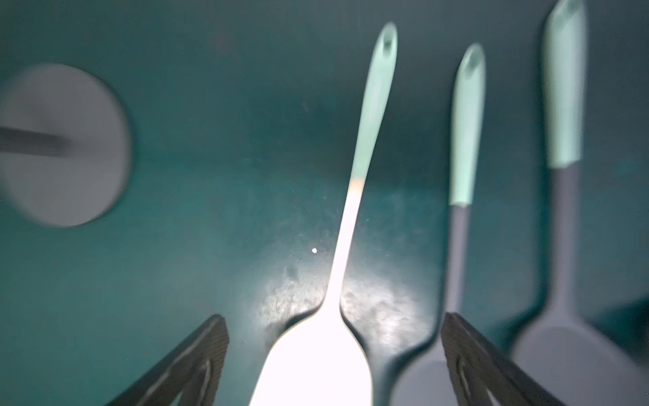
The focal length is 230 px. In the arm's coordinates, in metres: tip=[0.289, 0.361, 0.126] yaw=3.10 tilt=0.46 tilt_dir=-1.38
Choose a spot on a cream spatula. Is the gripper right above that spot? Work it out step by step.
Cream spatula: pixel (337, 266)
Going straight down, the gripper lands at: (347, 257)
Error right in the picture ≈ -0.009 m
Error up in the picture ≈ -0.007 m
Picture right, in the arm's axes = (cos(yaw), sin(yaw)) = (cos(3.10), sin(3.10)) = (-0.999, 0.042)
Picture up, in the arm's axes = (-sin(yaw), cos(yaw)) = (-0.042, -0.999)
Move = error right * picture right + error up * picture up = -0.009 * (-0.999, 0.042) + (-0.007) * (-0.042, -0.999) = (0.009, 0.007) m
Target = tip + move = (0.289, 0.361) + (0.009, 0.007) = (0.298, 0.368) m
Distance to move = sqrt(0.009^2 + 0.007^2) = 0.011 m
Lined up (within 0.02 m)? 0.011 < 0.02, so yes
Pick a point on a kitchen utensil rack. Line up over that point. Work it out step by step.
Kitchen utensil rack: pixel (63, 144)
Going straight down, the gripper lands at: (347, 257)
Error right in the picture ≈ -0.272 m
Error up in the picture ≈ 0.094 m
Picture right, in the arm's axes = (cos(yaw), sin(yaw)) = (cos(3.10), sin(3.10)) = (-0.999, 0.042)
Picture up, in the arm's axes = (-sin(yaw), cos(yaw)) = (-0.042, -0.999)
Move = error right * picture right + error up * picture up = -0.272 * (-0.999, 0.042) + 0.094 * (-0.042, -0.999) = (0.268, -0.105) m
Target = tip + move = (0.289, 0.361) + (0.268, -0.105) = (0.557, 0.256) m
Distance to move = sqrt(0.268^2 + (-0.105)^2) = 0.288 m
Already lined up (within 0.02 m)? 0.288 >= 0.02, so no
